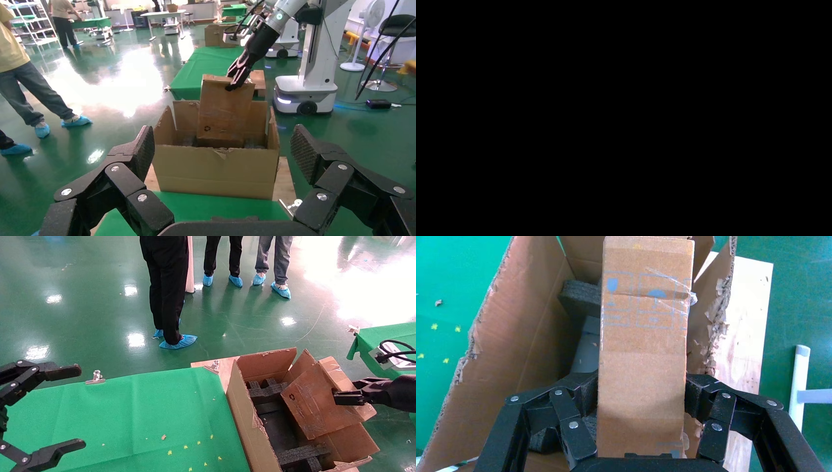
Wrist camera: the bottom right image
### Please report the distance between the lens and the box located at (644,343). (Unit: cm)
12.0 cm

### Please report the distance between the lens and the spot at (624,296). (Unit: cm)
11.9 cm

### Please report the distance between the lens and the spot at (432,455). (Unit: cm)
23.6 cm

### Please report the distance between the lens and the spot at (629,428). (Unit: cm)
12.1 cm

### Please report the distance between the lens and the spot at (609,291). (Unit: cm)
11.8 cm

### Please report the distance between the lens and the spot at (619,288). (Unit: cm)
11.8 cm

